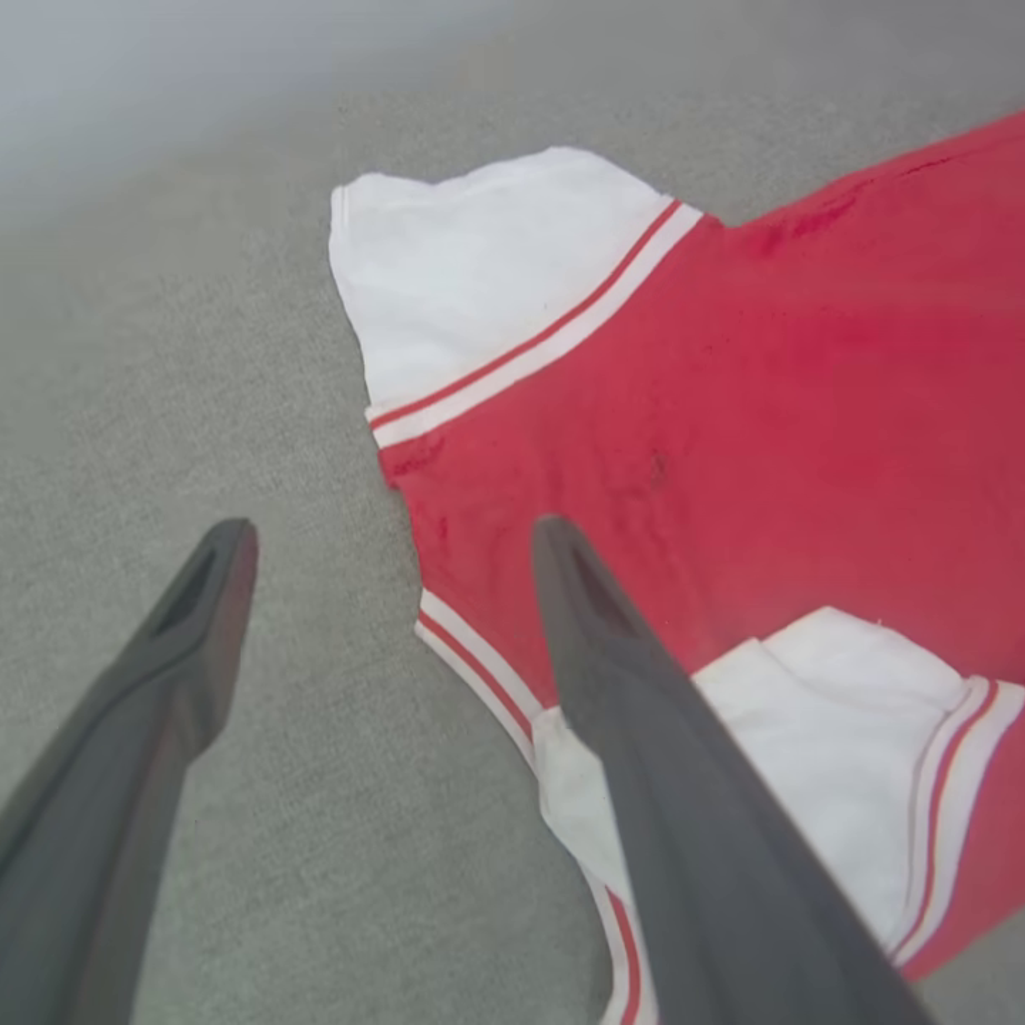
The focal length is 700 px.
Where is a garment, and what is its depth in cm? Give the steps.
Position in the image: (864, 414)
Edge pixels: (822, 188), (936, 967)
Span in pixels = √((936 − 822)² + (967 − 188)²) = 787 px
Actual span ≈ 30.6 cm
Depth = focal length × actual span ÷ span in pixels = 700 × 30.6 ÷ 787 = 27.2 cm
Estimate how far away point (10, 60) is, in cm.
44.8
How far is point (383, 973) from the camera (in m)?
0.215
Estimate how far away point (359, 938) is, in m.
0.219
